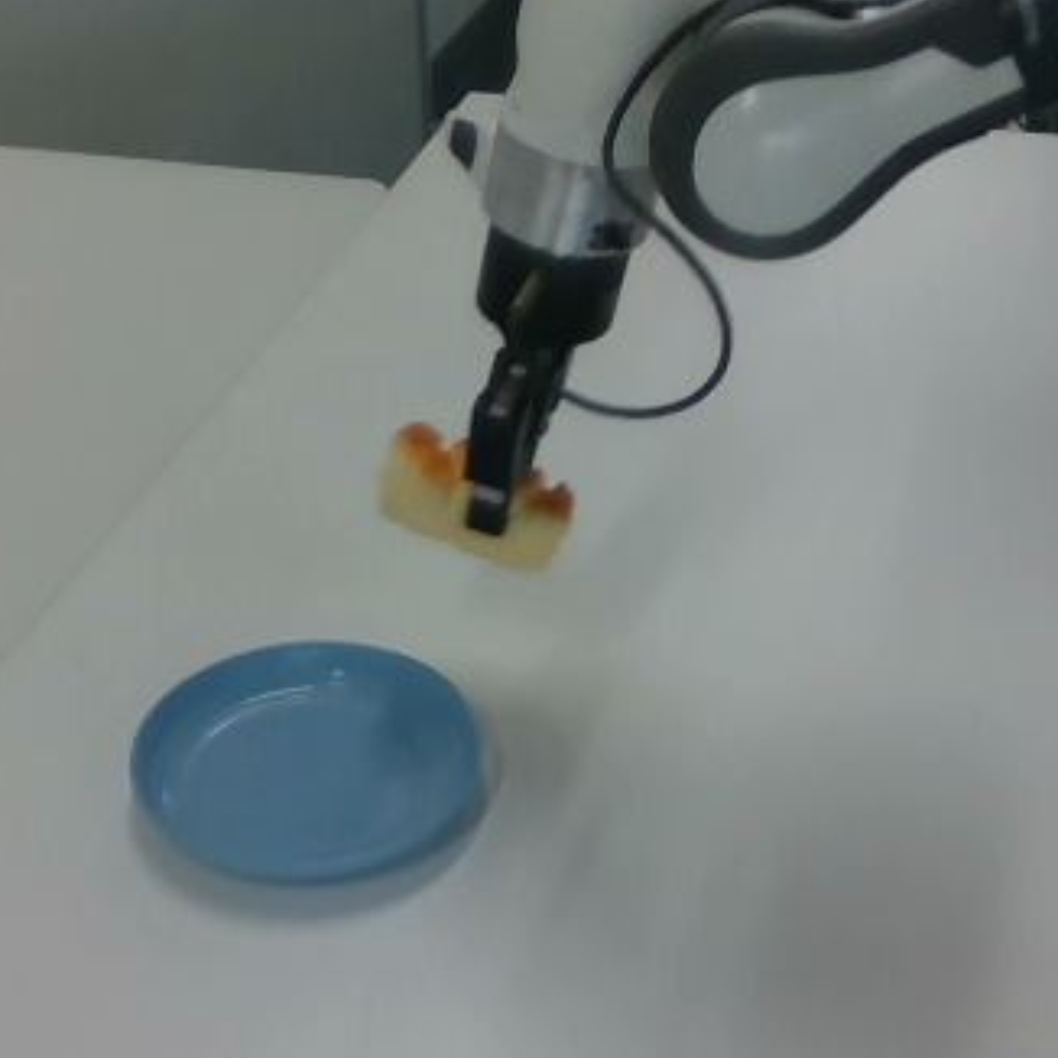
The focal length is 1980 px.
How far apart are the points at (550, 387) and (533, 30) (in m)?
0.192
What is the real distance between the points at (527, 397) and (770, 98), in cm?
24.5
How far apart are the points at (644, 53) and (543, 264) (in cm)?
13.0
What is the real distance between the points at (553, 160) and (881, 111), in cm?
17.6
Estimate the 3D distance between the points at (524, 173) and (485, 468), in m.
0.163
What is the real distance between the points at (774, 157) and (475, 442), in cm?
24.9
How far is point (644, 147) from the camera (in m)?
0.947
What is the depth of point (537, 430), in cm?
105.0
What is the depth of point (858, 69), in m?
0.816
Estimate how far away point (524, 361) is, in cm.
101.9
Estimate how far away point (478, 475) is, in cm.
104.8
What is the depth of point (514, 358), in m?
1.020
